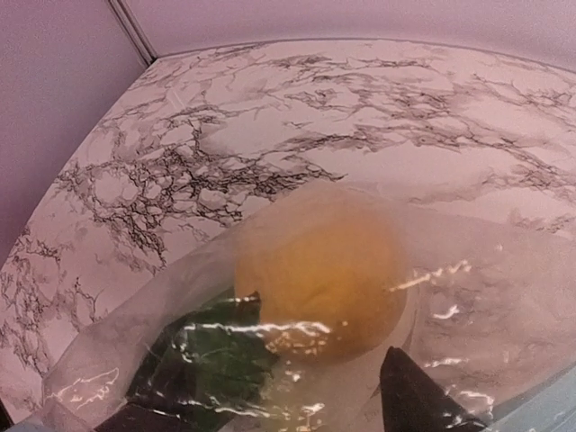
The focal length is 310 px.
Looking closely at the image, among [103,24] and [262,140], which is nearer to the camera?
[262,140]

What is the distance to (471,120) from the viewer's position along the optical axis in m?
0.29

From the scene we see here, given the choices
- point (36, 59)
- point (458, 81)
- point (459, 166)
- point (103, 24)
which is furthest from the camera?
point (103, 24)

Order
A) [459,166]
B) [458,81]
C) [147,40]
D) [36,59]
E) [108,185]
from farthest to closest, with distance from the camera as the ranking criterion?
1. [147,40]
2. [36,59]
3. [108,185]
4. [458,81]
5. [459,166]

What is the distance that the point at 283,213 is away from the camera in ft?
0.92

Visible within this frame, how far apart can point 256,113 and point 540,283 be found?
36.0 cm

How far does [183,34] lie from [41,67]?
0.32m

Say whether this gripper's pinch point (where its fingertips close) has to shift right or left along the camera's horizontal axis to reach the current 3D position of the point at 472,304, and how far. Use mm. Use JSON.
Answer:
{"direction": "right", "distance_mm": 140}

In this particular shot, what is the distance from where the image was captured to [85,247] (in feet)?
1.12

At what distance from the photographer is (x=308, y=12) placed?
0.46 meters

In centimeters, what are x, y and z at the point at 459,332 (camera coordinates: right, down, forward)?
(12.8, 8.5, 18.7)

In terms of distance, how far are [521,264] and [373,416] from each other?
0.539 ft

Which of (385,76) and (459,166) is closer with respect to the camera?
(459,166)

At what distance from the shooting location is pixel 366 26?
43.6cm

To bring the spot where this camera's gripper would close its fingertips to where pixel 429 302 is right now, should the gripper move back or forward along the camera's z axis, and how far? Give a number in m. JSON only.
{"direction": "forward", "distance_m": 0.112}

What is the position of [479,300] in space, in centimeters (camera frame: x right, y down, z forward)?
(14.8, 6.5, 19.4)

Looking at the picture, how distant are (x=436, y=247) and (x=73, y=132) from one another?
685 millimetres

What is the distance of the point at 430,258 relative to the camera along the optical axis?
0.22 meters

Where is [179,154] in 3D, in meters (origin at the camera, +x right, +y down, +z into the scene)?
(-0.132, -0.077, 0.383)

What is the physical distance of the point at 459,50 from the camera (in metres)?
0.36

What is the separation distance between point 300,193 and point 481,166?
0.594 ft

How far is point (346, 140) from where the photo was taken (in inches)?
12.38

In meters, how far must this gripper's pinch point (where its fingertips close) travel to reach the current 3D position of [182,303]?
0.19

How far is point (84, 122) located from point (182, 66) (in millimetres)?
255

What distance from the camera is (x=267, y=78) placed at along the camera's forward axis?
425 millimetres

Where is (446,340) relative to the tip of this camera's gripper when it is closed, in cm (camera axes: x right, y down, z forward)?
(11.6, 3.9, 9.3)

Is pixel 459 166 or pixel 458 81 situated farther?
pixel 458 81
